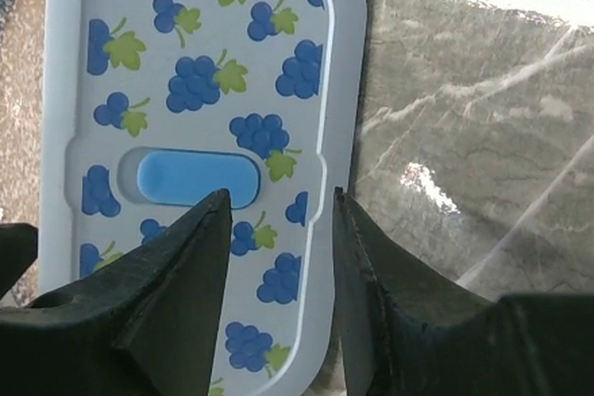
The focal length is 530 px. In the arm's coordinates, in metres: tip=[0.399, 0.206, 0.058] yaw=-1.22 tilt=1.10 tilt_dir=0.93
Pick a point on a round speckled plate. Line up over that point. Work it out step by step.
Round speckled plate: pixel (10, 103)
Going straight down, the gripper lands at: (381, 189)
Error right in the picture ≈ -0.383 m
Error up in the picture ≈ 0.038 m
Picture right, in the arm's axes = (cos(yaw), sin(yaw)) = (cos(-1.22), sin(-1.22)) = (0.344, -0.939)
Picture up, in the arm's axes = (-sin(yaw), cos(yaw)) = (0.939, 0.344)
Move = error right × picture right + error up × picture up = -0.383 × (0.344, -0.939) + 0.038 × (0.939, 0.344) = (-0.096, 0.373) m
Goal = tip + move = (0.399, 0.206) + (-0.096, 0.373) = (0.303, 0.579) m
Length of the move = √((-0.096)² + 0.373²) = 0.385 m
Lined up to begin with (within 0.02 m)? 0.385 ≥ 0.02, so no
